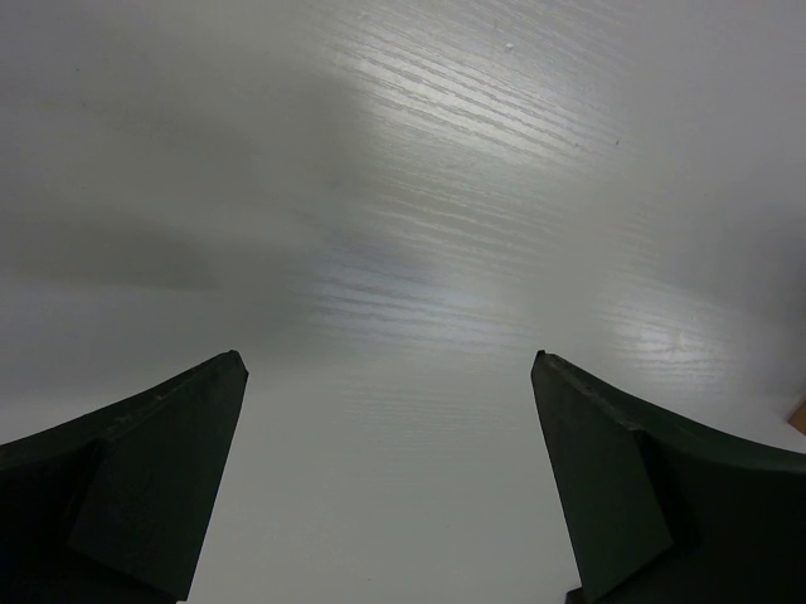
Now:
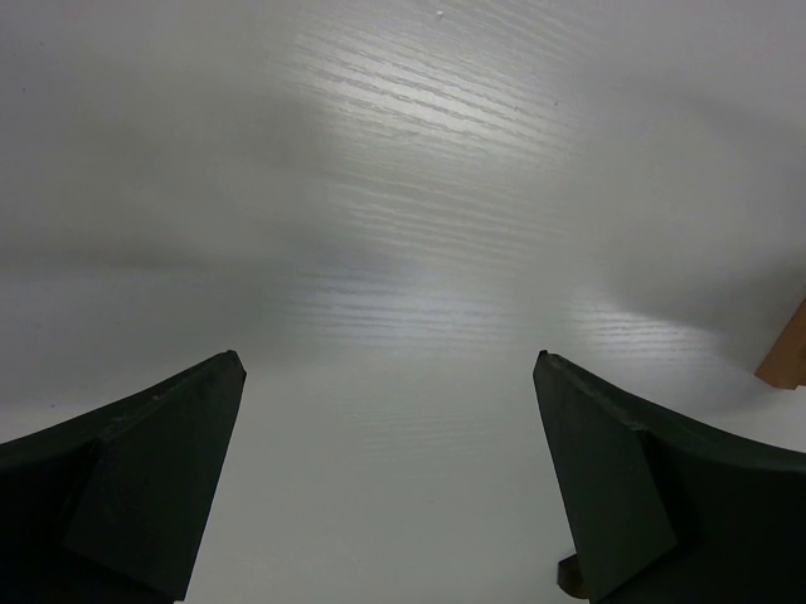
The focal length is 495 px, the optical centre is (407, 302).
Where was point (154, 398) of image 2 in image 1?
on the gripper
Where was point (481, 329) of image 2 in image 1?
[503, 336]
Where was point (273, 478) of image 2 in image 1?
[279, 476]
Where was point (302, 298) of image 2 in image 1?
[320, 295]
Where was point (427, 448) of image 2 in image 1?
[438, 455]
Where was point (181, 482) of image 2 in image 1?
on the gripper
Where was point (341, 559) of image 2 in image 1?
[343, 560]
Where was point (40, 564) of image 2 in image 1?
on the gripper
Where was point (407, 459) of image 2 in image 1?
[417, 465]
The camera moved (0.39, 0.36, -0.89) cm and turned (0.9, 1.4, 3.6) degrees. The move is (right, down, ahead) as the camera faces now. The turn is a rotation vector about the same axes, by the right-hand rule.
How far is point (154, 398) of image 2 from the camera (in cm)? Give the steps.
In image 1: it moves with the camera, so can't triangulate
Estimated depth ≈ 10.5 cm
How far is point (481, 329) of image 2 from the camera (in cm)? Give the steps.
In image 1: (503, 336)
Lens distortion: small
With the camera's turn undone = (503, 336) rotated by (-0.9, -1.4, -3.6) degrees = (493, 338)
Parallax in x = 493 − 481 = 12 px
Pixels from centre = 493 − 407 = 86 px
Depth = (focal length × move right − pixels from centre × move ahead) ÷ parallax = (495 × 0.39 − 86 × (-0.89)) ÷ 12 = (193.05 − (-76.54)) ÷ 12 = 269.59 ÷ 12 = 22.5 cm
